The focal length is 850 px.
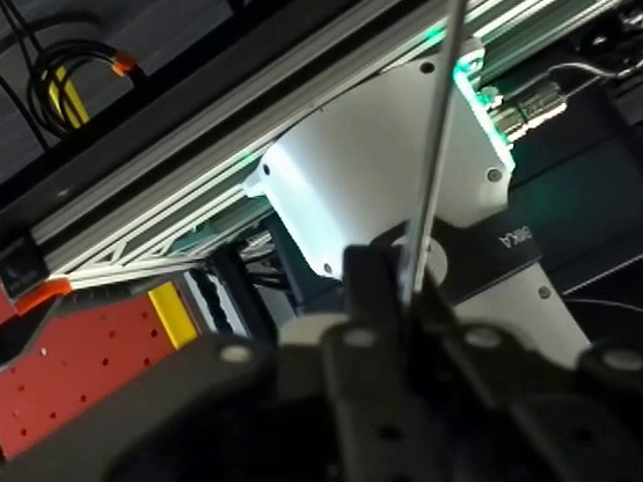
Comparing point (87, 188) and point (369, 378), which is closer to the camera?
point (369, 378)

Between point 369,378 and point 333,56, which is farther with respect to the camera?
point 333,56

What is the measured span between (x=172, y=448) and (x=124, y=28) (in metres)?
2.203

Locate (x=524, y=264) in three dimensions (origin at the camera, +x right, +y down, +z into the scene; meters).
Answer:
(0.118, 0.014, 0.521)

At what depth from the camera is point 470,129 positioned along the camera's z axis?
1.711 ft

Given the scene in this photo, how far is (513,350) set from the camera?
13.2 centimetres

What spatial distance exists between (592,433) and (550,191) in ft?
1.932

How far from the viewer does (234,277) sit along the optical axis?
32.60 inches

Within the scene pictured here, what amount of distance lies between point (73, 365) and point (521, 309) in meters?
3.338

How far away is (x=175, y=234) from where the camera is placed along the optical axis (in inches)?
25.51

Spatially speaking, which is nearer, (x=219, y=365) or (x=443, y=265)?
(x=219, y=365)

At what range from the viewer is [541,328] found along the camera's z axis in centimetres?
52.7

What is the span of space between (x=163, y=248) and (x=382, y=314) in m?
0.559

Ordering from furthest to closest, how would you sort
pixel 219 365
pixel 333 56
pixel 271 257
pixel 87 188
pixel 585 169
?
pixel 271 257 → pixel 585 169 → pixel 87 188 → pixel 333 56 → pixel 219 365

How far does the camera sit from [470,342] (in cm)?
13.1

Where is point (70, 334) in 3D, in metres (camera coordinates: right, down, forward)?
(-1.087, 0.405, 3.589)

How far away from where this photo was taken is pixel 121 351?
3.538 m

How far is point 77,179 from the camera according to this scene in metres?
0.523

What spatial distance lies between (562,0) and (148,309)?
3.076 m

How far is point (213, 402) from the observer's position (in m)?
0.110

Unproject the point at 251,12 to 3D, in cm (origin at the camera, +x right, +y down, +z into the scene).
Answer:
(-3.8, -12.4, 45.6)

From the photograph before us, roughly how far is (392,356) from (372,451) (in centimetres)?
3.2

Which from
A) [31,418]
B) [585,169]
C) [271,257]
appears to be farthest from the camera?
[31,418]
